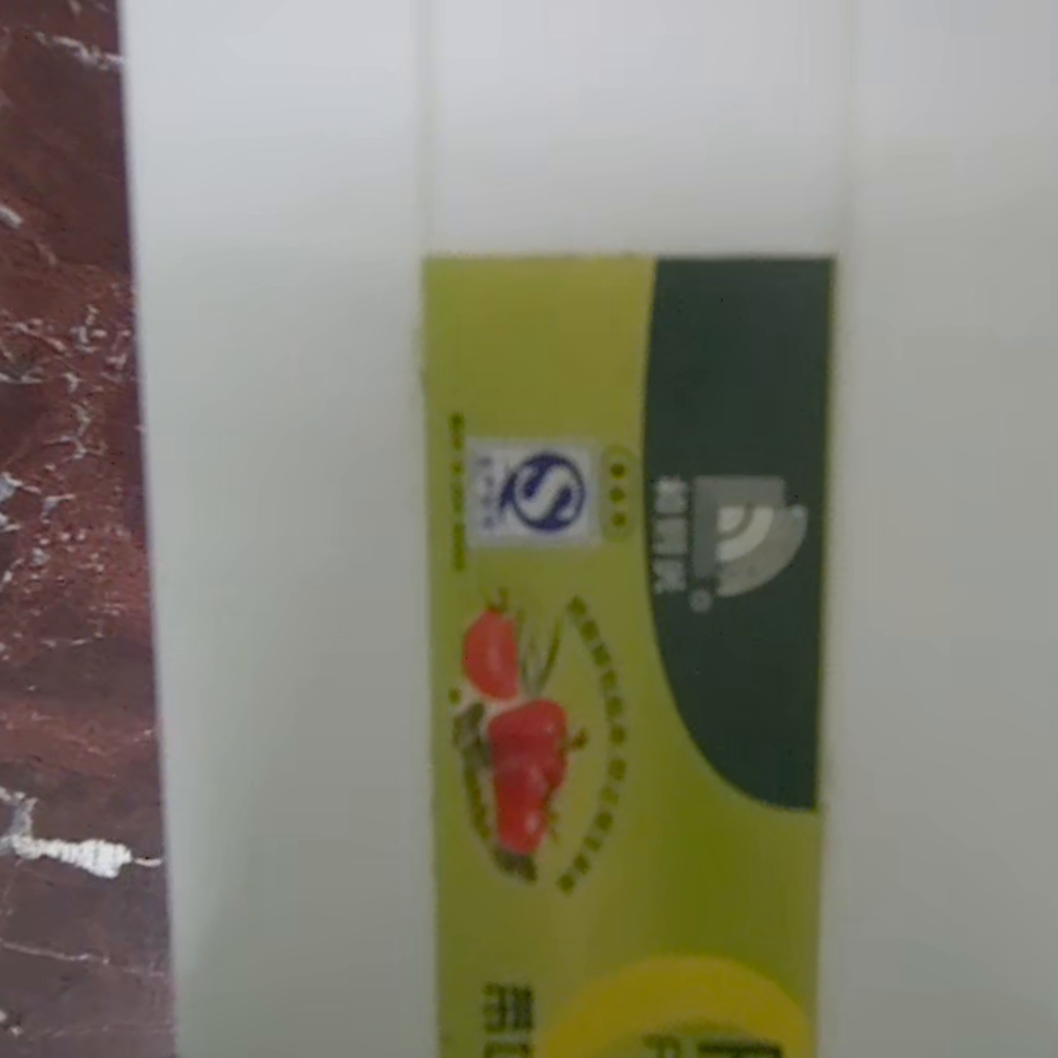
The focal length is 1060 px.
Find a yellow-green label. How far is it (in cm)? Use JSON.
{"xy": [623, 376], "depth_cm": 7.7}
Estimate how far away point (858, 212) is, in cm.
7.6
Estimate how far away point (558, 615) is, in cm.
7.9
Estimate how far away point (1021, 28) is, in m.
0.075
